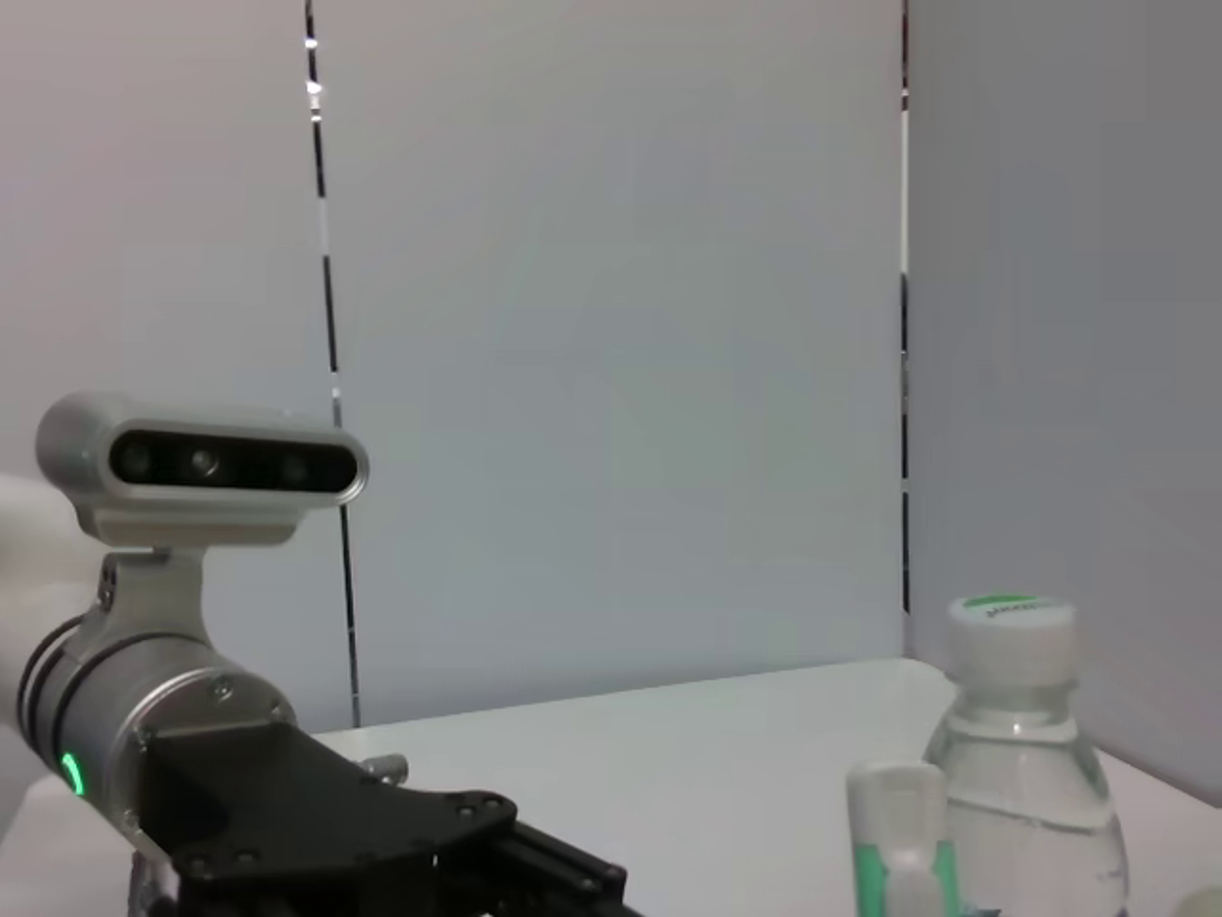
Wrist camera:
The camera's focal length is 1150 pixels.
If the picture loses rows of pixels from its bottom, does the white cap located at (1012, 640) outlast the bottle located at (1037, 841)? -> yes
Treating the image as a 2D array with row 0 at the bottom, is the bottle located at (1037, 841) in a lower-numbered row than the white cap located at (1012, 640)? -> yes
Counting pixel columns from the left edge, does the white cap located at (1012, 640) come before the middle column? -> no
